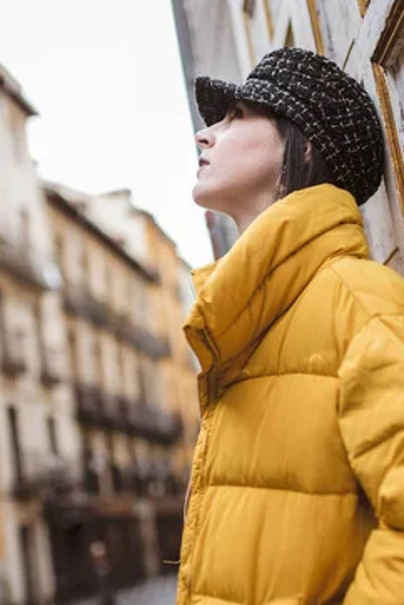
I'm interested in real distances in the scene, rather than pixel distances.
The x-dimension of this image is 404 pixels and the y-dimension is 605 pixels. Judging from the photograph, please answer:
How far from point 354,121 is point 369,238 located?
525 millimetres

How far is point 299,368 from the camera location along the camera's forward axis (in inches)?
53.1

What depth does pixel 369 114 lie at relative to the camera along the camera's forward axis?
1.76 m

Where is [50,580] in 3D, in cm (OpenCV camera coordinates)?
(-405, 745, 2407)

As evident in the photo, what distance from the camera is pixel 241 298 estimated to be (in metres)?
1.35

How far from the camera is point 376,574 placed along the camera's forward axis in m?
1.10

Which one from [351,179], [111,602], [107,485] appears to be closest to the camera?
[351,179]

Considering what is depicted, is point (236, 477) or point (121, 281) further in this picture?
point (121, 281)

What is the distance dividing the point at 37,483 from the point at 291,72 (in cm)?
2302

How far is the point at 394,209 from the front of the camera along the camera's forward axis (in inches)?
71.3

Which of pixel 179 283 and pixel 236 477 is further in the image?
pixel 179 283

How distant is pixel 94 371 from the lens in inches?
1306

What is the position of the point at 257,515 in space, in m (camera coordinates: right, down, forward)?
(0.08, 0.31, 1.33)

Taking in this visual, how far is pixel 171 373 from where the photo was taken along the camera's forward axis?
4344cm

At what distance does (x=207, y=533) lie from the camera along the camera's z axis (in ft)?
4.58

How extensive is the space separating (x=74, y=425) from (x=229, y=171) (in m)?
28.6

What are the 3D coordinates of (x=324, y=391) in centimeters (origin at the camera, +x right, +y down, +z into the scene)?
(18, 13, 129)

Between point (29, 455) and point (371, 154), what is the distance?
2361cm

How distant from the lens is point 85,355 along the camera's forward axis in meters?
32.4

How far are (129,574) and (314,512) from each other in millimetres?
33531

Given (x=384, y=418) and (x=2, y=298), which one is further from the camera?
(x=2, y=298)

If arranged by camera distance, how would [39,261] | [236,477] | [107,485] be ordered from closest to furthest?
[236,477] < [39,261] < [107,485]

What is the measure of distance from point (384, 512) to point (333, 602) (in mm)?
226
